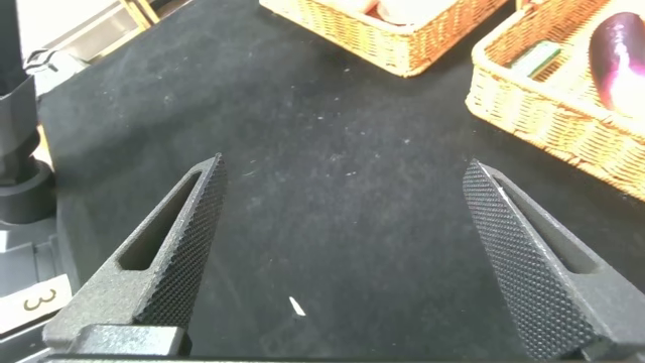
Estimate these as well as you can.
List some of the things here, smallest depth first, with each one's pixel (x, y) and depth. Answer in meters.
wicker basket: [560, 112], 0.275 m
purple eggplant: [617, 46], 0.300 m
wicker basket: [400, 50], 0.390 m

